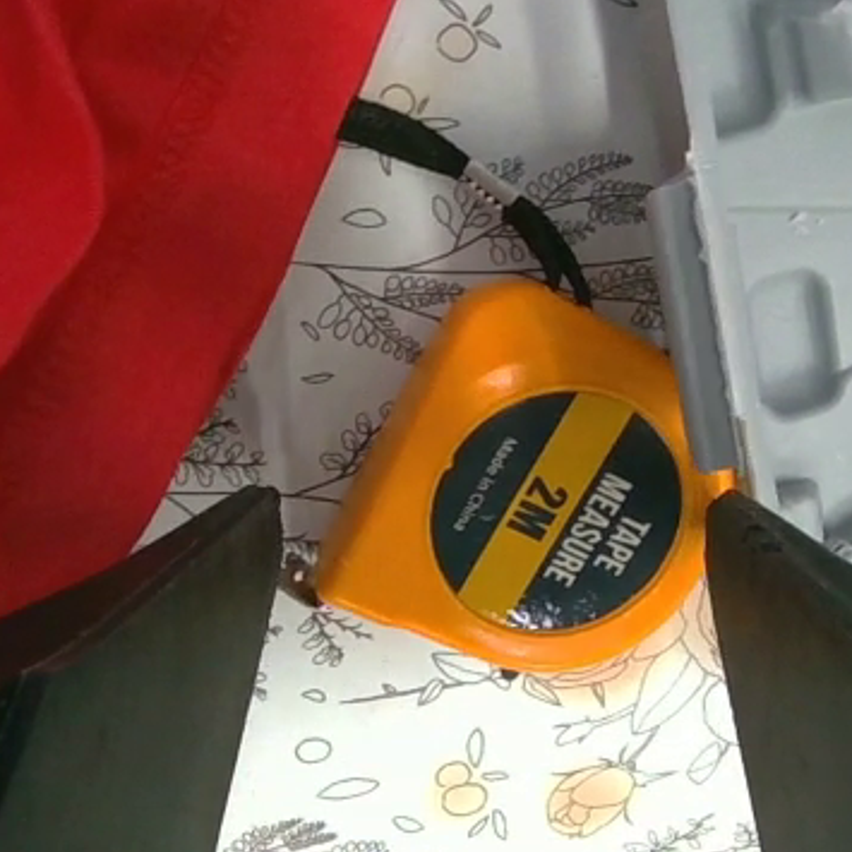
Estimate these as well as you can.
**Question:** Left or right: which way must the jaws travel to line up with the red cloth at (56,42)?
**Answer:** Left

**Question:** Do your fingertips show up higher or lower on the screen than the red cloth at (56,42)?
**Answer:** Lower

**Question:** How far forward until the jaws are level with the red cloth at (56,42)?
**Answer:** Around 2.4 centimeters

